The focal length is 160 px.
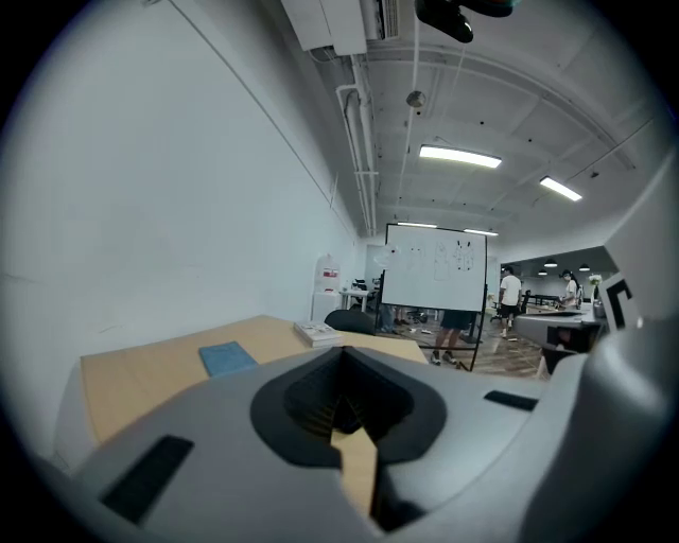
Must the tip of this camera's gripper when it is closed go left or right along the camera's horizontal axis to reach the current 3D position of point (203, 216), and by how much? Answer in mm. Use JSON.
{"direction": "left", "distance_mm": 605}

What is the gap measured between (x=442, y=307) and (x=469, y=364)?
1.127m

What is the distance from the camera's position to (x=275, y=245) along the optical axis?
3.651 feet

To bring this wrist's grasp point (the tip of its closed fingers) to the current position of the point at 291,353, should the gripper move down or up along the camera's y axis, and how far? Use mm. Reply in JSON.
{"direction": "down", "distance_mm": 268}

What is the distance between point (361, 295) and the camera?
10.488 feet

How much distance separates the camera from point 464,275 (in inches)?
55.99

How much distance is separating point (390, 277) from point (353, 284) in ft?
9.798

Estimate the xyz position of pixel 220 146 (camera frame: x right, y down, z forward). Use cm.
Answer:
(-57.0, -58.8, 54.0)

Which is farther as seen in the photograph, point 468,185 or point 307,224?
point 468,185

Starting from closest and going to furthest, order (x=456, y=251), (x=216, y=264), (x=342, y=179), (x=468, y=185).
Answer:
(x=216, y=264), (x=456, y=251), (x=342, y=179), (x=468, y=185)

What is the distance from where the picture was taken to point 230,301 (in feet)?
2.463

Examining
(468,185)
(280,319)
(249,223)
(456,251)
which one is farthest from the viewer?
(468,185)

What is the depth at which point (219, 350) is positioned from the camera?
0.440m

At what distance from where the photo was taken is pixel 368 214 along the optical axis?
3773mm

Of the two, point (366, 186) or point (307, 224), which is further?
point (366, 186)

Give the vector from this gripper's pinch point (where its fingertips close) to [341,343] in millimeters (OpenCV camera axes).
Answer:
(-3, 292, 603)

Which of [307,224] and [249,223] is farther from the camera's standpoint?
[307,224]

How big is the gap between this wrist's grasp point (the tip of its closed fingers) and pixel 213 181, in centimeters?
87.5

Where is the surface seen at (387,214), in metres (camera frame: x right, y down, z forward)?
(1.526, -1.767, 4.840)

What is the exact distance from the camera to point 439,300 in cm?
146.6

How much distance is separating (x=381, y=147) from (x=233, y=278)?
3366 millimetres

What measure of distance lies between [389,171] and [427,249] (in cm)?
274.0

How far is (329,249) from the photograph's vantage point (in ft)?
7.769

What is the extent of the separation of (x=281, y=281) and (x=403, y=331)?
9.052 ft

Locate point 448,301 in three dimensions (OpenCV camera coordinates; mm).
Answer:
(1111, 328, 1444)

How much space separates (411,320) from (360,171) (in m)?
3.676

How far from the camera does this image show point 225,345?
483mm
